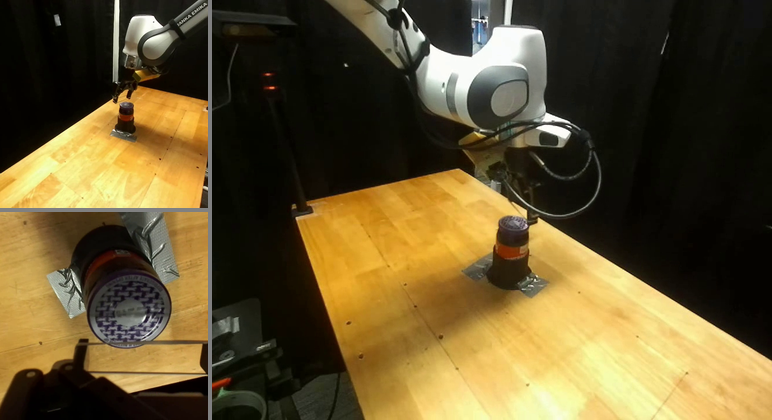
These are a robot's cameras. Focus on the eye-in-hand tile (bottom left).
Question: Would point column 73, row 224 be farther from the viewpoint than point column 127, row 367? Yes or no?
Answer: No.

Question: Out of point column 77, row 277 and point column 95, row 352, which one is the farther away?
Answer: point column 95, row 352

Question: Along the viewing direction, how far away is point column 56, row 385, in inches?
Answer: 4.4

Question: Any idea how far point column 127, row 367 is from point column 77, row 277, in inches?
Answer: 7.5

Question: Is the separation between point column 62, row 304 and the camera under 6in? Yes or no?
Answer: No.

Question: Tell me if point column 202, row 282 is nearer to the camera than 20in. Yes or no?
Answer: Yes.

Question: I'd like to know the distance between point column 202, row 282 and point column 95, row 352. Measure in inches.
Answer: 7.8

